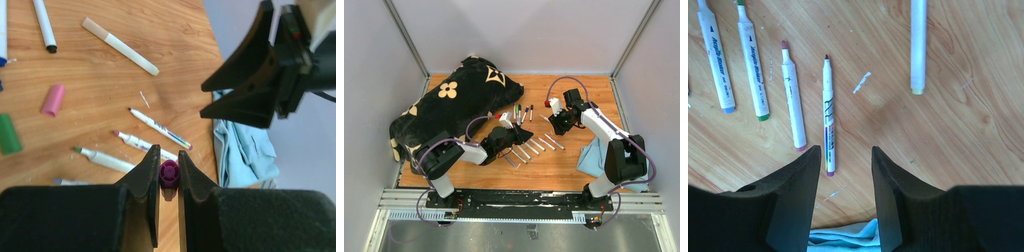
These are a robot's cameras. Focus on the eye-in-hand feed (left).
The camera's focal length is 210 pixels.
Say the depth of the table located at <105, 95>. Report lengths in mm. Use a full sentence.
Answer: Seen from the camera, the table located at <105, 95> lies at a depth of 243 mm.
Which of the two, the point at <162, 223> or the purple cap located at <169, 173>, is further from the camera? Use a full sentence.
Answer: Out of the point at <162, 223> and the purple cap located at <169, 173>, the one further from the camera is the point at <162, 223>.
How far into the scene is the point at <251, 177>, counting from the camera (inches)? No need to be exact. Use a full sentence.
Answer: In camera coordinates, the point at <251, 177> has a depth of 18 in.
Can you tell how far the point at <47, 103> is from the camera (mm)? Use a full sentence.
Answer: Seen from the camera, the point at <47, 103> lies at a depth of 184 mm.
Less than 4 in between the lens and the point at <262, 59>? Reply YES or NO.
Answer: NO.
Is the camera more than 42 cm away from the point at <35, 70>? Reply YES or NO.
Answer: NO.
